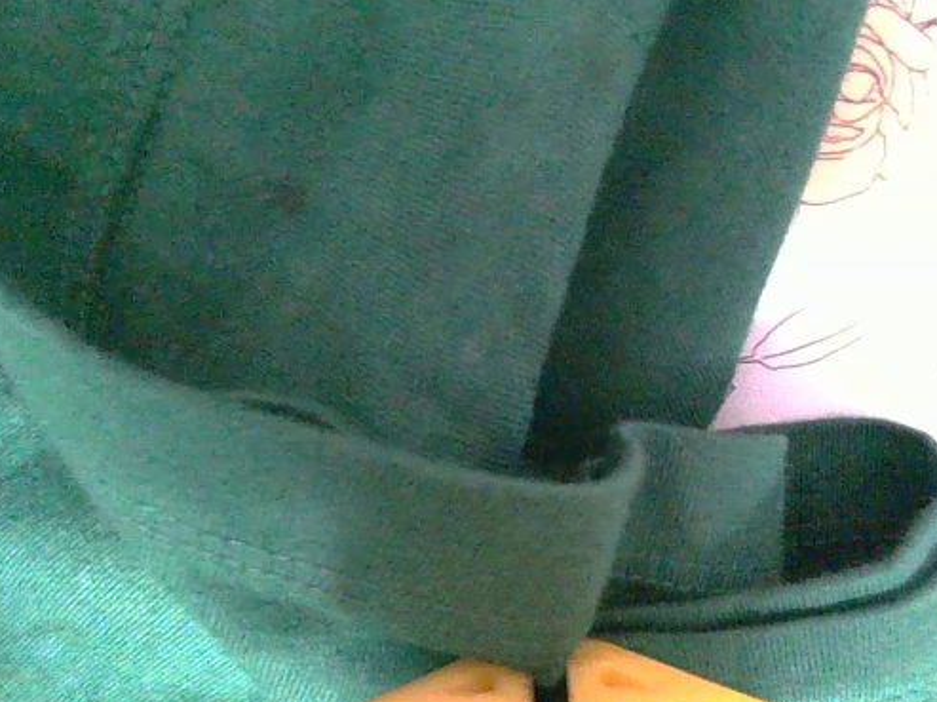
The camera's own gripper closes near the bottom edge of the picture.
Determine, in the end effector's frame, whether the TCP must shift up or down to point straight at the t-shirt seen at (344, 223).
up
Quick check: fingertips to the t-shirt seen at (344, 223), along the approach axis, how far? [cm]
2.2
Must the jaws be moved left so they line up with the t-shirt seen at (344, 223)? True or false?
true
